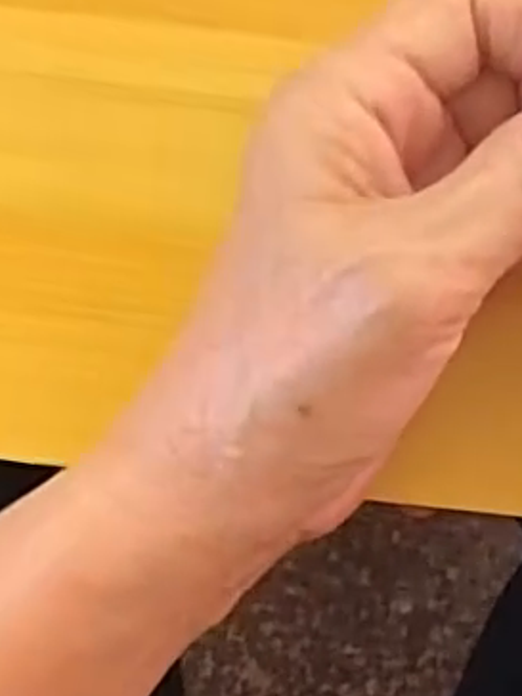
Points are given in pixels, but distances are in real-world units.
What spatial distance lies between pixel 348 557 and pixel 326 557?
0.66 inches

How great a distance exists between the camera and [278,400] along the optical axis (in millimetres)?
204

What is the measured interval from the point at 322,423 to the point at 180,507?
0.111 feet

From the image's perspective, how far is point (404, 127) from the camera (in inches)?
8.68

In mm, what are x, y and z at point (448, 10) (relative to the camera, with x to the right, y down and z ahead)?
(38, -68, 219)

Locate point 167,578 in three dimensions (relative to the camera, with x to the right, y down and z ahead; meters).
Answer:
(-0.019, 0.047, 0.220)

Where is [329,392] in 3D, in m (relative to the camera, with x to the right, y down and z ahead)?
(0.013, 0.008, 0.202)

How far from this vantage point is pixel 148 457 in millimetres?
217

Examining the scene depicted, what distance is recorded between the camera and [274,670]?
2.548 feet

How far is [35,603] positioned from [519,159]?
12.7cm

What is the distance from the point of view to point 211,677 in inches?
30.19

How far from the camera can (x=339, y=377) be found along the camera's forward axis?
20.1 centimetres

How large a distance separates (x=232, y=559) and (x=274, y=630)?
1.890ft

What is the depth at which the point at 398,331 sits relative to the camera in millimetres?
198

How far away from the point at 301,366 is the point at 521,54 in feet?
0.265

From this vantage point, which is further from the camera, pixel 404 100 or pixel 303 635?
pixel 303 635

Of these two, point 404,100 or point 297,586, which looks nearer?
point 404,100

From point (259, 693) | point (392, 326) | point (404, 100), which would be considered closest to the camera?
point (392, 326)

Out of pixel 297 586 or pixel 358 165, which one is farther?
pixel 297 586

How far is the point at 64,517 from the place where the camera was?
8.71 inches

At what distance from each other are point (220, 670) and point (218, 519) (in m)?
0.587

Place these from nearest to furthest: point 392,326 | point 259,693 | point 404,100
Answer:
point 392,326
point 404,100
point 259,693

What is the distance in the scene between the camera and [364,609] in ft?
2.565
